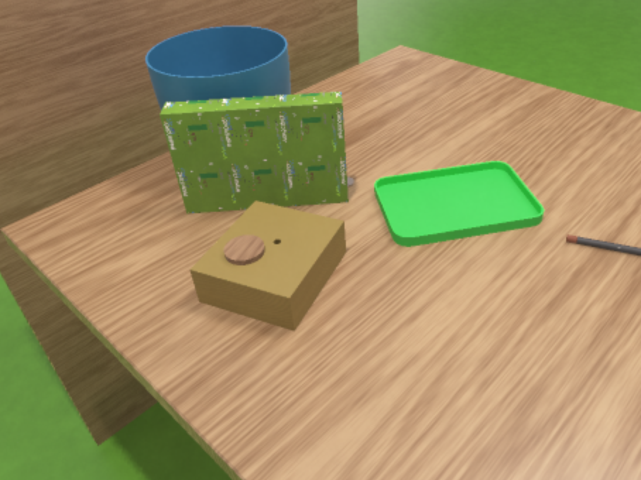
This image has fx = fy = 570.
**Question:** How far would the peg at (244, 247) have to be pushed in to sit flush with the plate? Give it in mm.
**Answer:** about 7 millimeters

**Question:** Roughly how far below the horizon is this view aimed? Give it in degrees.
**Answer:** about 39°

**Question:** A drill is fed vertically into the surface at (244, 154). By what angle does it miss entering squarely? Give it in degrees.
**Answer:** about 90°

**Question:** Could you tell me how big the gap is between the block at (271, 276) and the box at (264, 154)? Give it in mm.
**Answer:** about 52 millimeters

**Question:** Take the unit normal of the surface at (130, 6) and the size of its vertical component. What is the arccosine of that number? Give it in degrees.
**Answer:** about 90°

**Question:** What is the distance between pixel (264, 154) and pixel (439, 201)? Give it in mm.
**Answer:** about 250 millimeters

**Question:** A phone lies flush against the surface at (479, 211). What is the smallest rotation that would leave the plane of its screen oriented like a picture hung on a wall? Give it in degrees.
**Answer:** about 90°

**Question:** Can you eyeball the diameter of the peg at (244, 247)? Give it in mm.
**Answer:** about 46 millimeters

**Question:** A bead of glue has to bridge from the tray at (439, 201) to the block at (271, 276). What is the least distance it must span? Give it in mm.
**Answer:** about 64 millimeters

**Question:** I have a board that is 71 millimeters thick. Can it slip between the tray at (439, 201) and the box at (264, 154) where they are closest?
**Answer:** no

